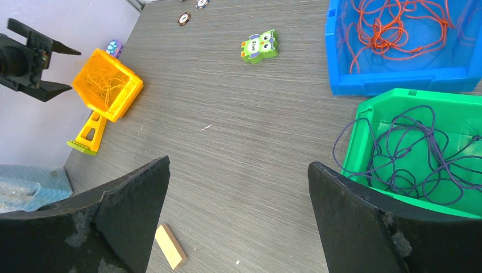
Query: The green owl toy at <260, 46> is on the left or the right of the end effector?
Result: Right, that's it.
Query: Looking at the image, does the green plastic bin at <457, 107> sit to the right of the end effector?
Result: Yes
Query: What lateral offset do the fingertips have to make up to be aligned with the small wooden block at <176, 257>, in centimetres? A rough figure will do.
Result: It comes to 10 centimetres to the left.
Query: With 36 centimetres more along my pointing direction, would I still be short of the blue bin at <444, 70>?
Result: No
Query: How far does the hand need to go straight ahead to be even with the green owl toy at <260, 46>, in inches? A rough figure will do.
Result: About 13 inches along the axis.
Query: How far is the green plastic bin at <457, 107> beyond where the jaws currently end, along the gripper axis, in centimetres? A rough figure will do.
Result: That'd be 9 centimetres.
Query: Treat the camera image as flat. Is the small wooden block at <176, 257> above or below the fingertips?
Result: In the camera image, the small wooden block at <176, 257> is below the fingertips.
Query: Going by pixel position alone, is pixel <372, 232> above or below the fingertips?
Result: In the image, pixel <372, 232> is below the fingertips.
